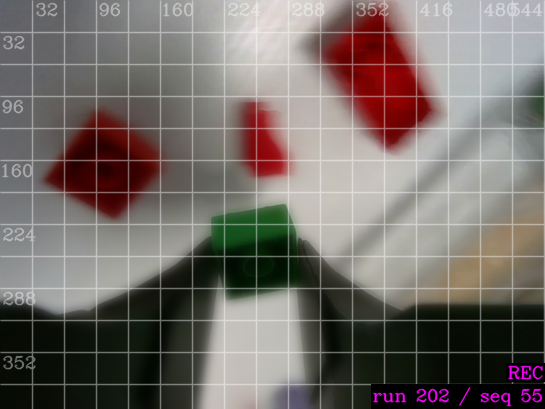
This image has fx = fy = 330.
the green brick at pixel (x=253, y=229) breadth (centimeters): 3.3
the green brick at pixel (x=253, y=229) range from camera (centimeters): 13.4
